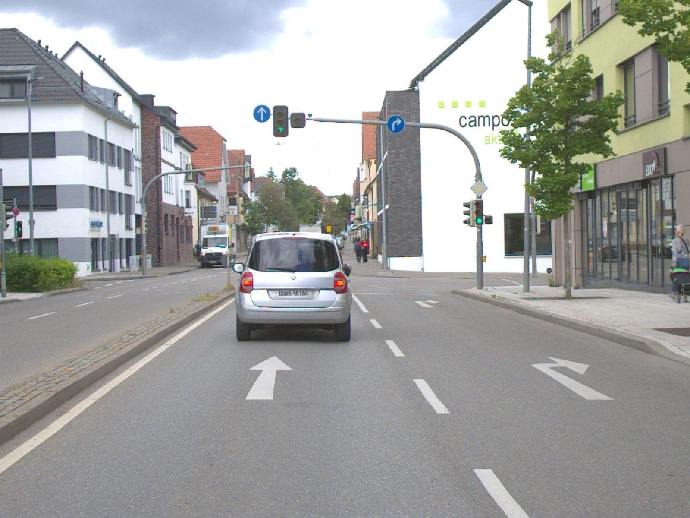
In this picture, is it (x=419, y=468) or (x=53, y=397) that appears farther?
(x=53, y=397)

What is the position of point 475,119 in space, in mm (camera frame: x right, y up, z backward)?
(6900, 7304, -78193)

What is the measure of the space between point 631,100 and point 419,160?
37.1m

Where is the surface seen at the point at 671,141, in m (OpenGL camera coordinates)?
(8.04, 2.87, -36.41)

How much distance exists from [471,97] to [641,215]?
37.7m

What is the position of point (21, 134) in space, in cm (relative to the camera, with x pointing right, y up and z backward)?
(-1694, 647, -7732)

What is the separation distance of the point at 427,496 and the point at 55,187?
70.4 meters

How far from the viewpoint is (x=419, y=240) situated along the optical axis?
257 feet

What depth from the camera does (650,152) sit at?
38782 millimetres

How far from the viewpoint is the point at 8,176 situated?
77281 millimetres

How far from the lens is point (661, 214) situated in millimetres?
38148

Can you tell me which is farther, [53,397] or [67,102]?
[67,102]

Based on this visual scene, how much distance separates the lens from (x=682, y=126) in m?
35.3

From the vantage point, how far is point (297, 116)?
160 feet

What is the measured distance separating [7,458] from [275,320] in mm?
10317

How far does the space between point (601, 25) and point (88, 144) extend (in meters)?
37.5

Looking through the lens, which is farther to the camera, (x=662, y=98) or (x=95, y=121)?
(x=95, y=121)

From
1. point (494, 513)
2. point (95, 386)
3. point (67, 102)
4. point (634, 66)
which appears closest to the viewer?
point (494, 513)

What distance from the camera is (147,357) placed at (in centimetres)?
1828

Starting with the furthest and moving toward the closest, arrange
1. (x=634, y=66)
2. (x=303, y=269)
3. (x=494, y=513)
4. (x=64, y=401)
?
1. (x=634, y=66)
2. (x=303, y=269)
3. (x=64, y=401)
4. (x=494, y=513)

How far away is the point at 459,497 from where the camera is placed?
8827mm

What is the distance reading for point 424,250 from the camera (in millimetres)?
78466

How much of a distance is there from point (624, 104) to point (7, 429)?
3385cm
